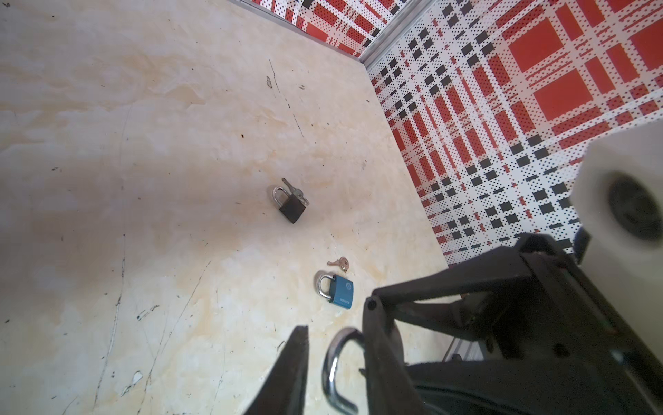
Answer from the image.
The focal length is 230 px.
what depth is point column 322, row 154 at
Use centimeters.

42.8

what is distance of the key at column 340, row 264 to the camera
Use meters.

0.366

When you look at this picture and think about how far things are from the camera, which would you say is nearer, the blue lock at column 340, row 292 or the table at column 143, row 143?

table

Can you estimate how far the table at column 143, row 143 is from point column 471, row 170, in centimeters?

66.2

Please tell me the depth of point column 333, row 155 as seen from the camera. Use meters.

0.446

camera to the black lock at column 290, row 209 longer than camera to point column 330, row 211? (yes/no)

No

